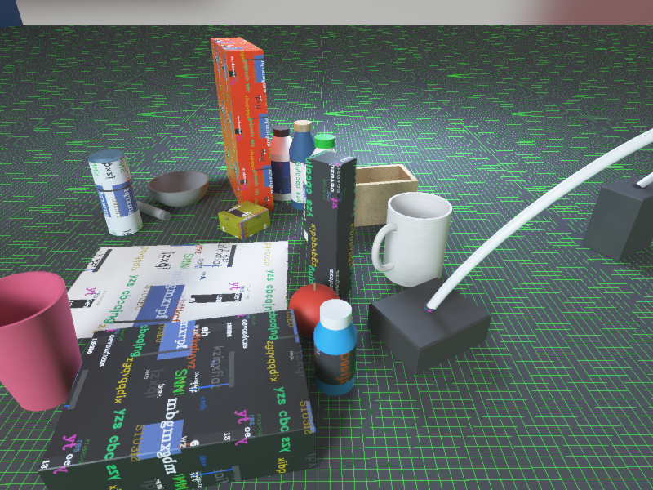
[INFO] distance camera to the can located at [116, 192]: 67.6 centimetres
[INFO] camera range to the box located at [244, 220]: 69.9 centimetres
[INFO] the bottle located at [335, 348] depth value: 40.8 centimetres
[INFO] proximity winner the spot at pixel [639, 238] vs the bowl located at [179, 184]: The spot at pixel [639, 238]
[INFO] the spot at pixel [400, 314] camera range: 49.0 centimetres
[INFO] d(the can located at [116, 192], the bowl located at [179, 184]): 19.3 centimetres
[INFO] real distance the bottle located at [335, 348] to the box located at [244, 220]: 35.1 centimetres
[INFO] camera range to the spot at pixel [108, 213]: 69.3 centimetres
